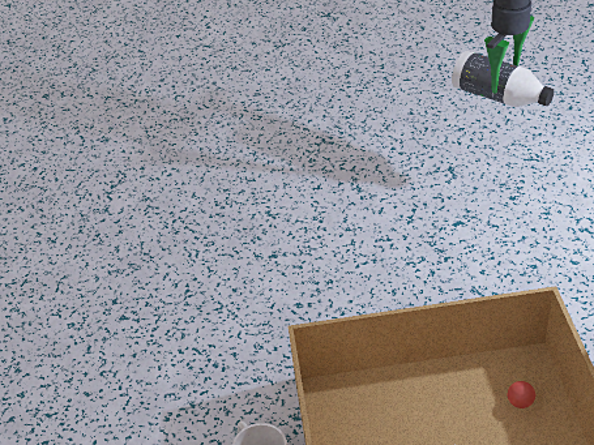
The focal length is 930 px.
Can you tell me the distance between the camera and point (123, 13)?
239.8 cm

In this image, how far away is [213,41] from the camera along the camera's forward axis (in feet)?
7.390

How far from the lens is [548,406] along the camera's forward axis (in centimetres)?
136.6

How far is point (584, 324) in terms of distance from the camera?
1.484 m

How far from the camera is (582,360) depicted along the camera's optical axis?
1.288 metres

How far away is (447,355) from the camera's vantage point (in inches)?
57.07

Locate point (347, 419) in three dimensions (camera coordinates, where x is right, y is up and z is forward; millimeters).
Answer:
(76, -294, 1377)

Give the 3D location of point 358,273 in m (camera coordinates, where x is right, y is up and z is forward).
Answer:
(0.106, -0.088, 1.614)

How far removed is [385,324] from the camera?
1386mm

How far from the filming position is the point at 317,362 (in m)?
1.423

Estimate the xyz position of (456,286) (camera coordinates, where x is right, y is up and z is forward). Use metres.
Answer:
(0.267, -0.108, 1.570)

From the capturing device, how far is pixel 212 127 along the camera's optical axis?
1985 mm
